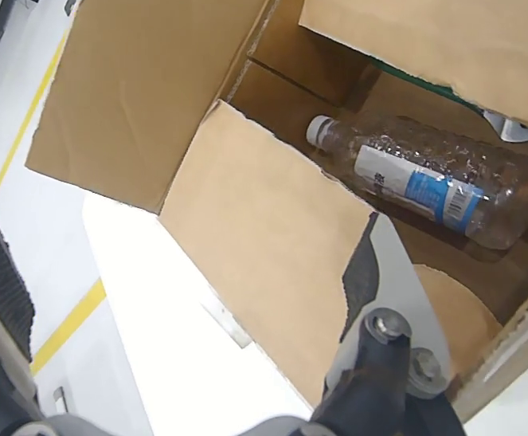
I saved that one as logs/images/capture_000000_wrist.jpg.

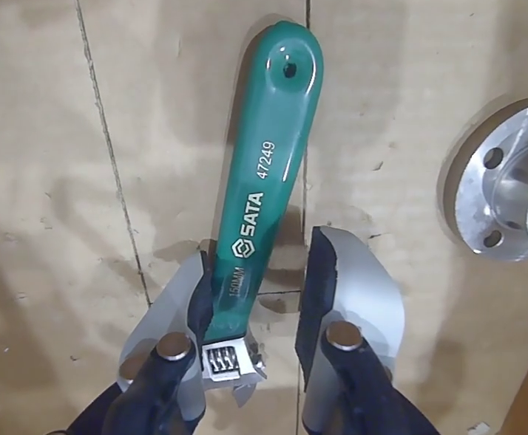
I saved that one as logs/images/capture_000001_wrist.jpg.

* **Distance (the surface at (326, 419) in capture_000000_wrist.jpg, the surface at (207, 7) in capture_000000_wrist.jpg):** 28.1 cm
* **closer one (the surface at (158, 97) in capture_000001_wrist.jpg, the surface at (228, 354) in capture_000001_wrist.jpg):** the surface at (158, 97) in capture_000001_wrist.jpg
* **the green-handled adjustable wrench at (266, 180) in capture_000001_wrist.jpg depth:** 10.9 cm
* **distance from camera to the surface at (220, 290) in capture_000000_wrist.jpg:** 29.0 cm
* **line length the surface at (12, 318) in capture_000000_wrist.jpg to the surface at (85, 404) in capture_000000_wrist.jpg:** 189.3 cm
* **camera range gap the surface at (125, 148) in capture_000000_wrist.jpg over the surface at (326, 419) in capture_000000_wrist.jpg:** 22.5 cm
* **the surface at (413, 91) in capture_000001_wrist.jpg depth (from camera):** 11.2 cm
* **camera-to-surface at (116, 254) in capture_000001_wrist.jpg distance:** 12.7 cm
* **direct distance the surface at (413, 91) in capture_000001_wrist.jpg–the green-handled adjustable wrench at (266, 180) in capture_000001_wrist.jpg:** 5.3 cm
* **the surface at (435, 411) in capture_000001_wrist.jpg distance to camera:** 17.0 cm
